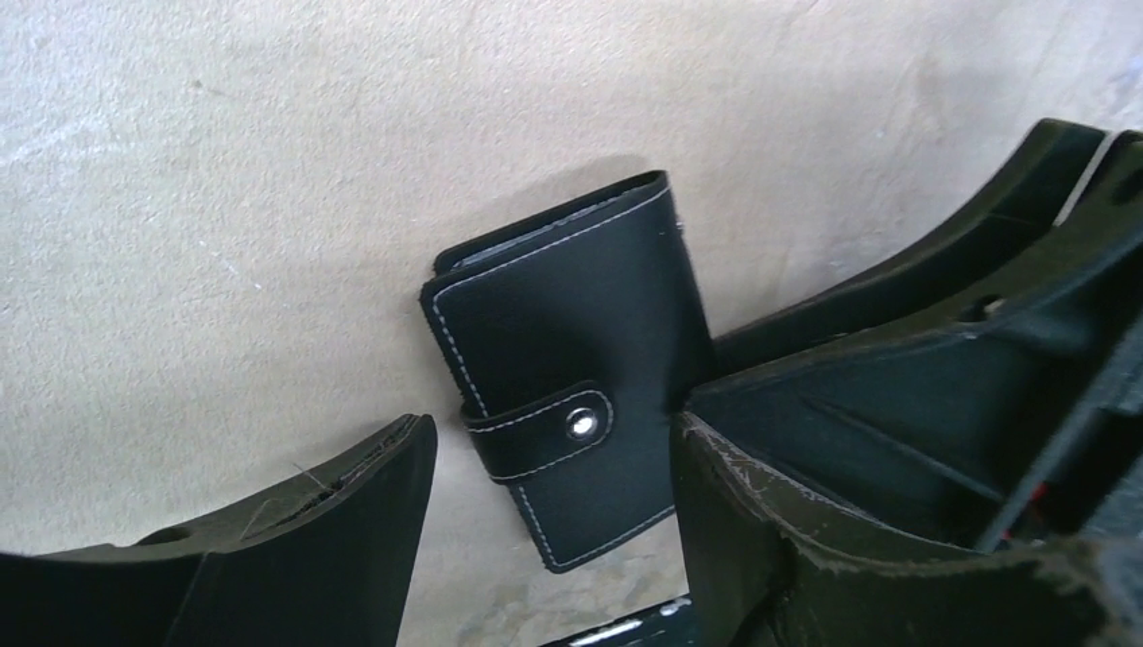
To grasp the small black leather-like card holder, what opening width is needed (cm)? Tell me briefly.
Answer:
My estimate is 7.8cm.
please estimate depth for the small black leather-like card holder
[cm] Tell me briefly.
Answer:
15.6cm.
